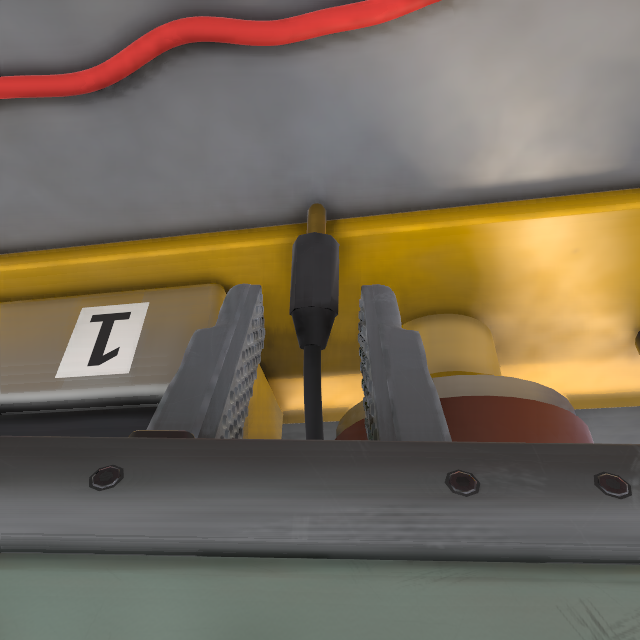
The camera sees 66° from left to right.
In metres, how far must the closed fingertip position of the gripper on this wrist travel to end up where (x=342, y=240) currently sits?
0.038

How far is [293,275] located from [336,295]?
0.017 m

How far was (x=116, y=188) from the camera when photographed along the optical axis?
18.3cm

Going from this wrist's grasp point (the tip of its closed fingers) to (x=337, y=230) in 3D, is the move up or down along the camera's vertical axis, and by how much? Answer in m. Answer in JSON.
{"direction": "up", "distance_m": 0.031}

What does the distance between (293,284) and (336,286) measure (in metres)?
0.015

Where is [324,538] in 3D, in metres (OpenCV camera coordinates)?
(0.001, 0.027, 0.062)

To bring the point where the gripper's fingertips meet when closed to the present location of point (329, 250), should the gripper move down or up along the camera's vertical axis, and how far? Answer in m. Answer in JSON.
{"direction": "up", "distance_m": 0.022}

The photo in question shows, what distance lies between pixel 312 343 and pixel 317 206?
2.08 inches

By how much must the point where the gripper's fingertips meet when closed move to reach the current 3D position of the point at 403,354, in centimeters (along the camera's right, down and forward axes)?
(2.3, 1.1, -4.3)

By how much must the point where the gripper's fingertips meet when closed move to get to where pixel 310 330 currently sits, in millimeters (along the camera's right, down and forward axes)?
(0, 6, 2)

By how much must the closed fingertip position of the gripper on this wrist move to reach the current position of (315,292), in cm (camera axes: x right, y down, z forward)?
(0.1, -0.6, 0.4)

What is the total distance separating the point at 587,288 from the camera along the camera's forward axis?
8.17 inches

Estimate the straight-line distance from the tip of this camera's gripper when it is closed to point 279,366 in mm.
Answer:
103

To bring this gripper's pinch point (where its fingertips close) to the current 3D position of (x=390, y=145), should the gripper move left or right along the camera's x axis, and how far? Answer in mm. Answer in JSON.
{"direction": "right", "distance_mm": 26}

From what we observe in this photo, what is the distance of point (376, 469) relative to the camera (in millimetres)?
72

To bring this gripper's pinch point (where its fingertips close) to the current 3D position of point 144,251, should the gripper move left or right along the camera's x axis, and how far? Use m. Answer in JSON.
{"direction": "left", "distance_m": 0.067}

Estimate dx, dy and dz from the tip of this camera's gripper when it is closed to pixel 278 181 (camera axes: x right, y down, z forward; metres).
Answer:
(-0.012, -0.047, 0.015)

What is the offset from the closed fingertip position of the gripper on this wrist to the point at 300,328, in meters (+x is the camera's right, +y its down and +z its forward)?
(-0.004, 0.006, 0.004)

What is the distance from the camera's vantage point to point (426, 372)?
115 millimetres

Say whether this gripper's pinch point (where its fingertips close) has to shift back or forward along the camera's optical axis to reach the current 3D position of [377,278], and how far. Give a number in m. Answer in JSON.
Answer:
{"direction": "forward", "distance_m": 0.041}
